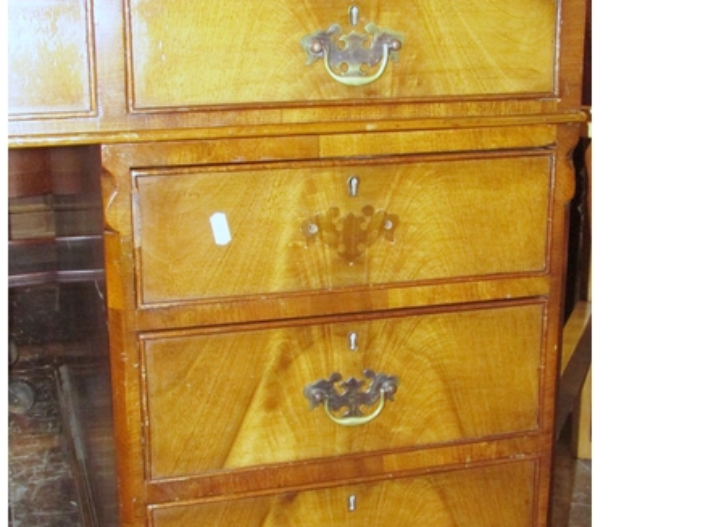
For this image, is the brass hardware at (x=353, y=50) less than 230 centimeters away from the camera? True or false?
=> true
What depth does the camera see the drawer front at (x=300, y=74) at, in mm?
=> 1448 millimeters
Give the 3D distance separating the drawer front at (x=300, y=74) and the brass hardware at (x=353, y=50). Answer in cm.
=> 5.1 centimeters
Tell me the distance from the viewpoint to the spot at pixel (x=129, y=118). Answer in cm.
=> 142.2 centimeters
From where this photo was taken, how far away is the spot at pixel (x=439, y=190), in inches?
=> 60.0 inches
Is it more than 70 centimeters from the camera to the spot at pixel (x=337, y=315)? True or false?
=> true
